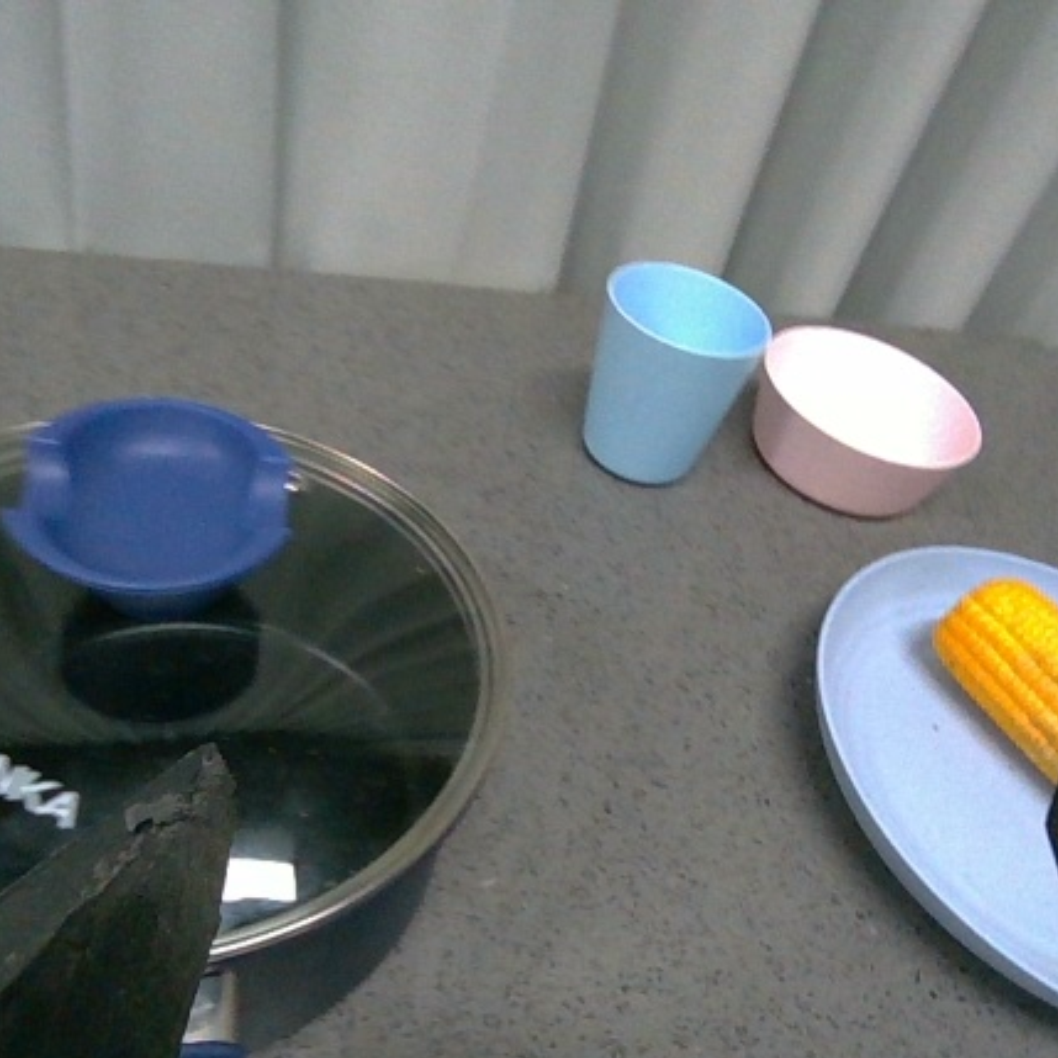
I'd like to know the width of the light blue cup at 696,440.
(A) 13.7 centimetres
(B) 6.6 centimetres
(B)
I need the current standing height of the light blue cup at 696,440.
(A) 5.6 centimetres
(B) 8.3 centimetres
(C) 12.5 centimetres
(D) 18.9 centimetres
(B)
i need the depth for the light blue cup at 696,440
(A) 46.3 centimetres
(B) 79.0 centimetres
(A)
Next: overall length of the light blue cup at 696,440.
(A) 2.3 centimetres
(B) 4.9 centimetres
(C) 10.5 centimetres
(C)
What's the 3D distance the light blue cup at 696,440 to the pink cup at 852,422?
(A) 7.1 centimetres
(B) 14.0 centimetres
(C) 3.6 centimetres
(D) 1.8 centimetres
(B)
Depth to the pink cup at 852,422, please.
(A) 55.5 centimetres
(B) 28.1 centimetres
(A)
